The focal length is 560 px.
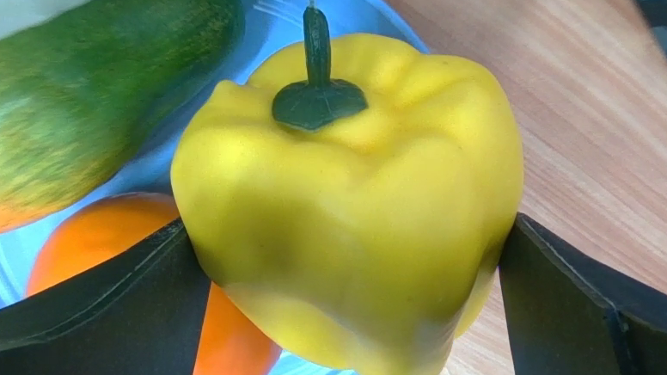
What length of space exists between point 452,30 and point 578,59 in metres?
0.051

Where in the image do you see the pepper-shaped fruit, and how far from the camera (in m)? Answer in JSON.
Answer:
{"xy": [351, 204], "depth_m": 0.102}

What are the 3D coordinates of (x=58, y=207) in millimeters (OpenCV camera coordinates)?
(-81, 6, 166)

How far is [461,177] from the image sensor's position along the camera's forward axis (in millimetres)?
108

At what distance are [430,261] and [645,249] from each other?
0.172 meters

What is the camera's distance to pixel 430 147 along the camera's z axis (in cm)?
10.7

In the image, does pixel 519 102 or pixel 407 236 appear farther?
pixel 519 102

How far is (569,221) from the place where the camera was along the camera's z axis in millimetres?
227

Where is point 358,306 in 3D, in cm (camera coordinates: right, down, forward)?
(0.5, 2.3, 11.0)

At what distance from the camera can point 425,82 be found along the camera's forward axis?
0.121 meters

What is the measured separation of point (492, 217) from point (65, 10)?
0.379 feet

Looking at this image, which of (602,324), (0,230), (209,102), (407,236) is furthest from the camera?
(0,230)

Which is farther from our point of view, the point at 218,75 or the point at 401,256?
the point at 218,75

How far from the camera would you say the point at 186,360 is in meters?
0.128

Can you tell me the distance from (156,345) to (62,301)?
0.025 meters

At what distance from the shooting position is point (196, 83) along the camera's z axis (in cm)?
17.1

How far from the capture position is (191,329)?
132mm

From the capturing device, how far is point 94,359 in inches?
3.35
